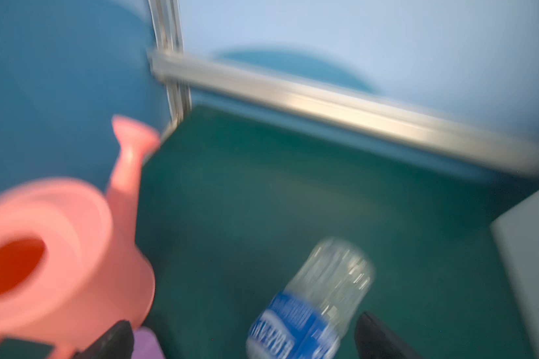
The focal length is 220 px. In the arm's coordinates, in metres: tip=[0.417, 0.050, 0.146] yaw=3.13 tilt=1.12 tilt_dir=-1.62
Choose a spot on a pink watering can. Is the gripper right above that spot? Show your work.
Pink watering can: pixel (42, 271)
Going straight down, the gripper lands at: (228, 353)
Gap right in the picture ≈ -0.106 m
Gap up in the picture ≈ 0.028 m
Picture right, in the arm's axes = (cos(yaw), sin(yaw)) = (cos(3.13), sin(3.13)) = (-1.000, 0.012)
Picture up, in the arm's axes = (-sin(yaw), cos(yaw)) = (-0.012, -1.000)
Move = gap right × picture right + gap up × picture up = -0.106 × (-1.000, 0.012) + 0.028 × (-0.012, -1.000) = (0.106, -0.029) m
Target = tip + move = (0.417, 0.050) + (0.106, -0.029) = (0.523, 0.021) m
Distance to move = √(0.106² + (-0.029)²) = 0.110 m
Lined up (within 0.02 m)? 0.110 ≥ 0.02, so no
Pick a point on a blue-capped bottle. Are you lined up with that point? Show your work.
Blue-capped bottle: pixel (298, 331)
Going straight down, the gripper lands at: (228, 353)
Gap right in the picture ≈ 0.050 m
Gap up in the picture ≈ 0.009 m
Picture right, in the arm's axes = (cos(yaw), sin(yaw)) = (cos(3.13), sin(3.13)) = (-1.000, 0.012)
Picture up, in the arm's axes = (-sin(yaw), cos(yaw)) = (-0.012, -1.000)
Move = gap right × picture right + gap up × picture up = 0.050 × (-1.000, 0.012) + 0.009 × (-0.012, -1.000) = (-0.050, -0.008) m
Target = tip + move = (0.417, 0.050) + (-0.050, -0.008) = (0.367, 0.042) m
Distance to move = √((-0.050)² + (-0.008)²) = 0.051 m
Lined up (within 0.02 m)? 0.051 ≥ 0.02, so no
